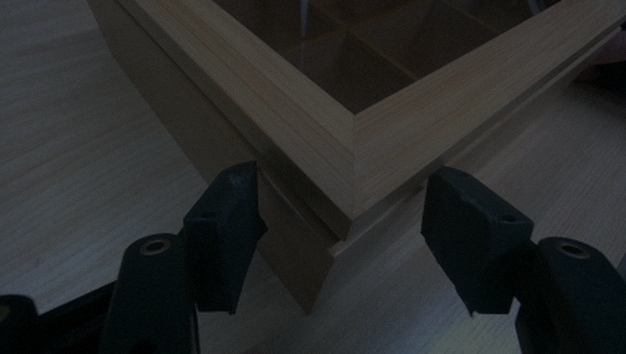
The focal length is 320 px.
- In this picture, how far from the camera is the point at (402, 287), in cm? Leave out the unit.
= 15.8
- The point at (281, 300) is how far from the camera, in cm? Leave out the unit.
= 14.9
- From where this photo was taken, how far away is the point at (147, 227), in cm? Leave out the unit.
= 16.2
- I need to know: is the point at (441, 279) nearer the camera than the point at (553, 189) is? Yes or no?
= Yes.
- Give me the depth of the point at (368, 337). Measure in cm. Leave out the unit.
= 14.4
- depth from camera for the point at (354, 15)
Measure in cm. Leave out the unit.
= 22.6
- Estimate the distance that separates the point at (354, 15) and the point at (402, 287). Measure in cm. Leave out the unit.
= 18.3
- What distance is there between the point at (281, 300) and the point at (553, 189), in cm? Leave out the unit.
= 18.4
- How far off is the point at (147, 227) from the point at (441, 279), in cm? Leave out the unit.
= 15.1
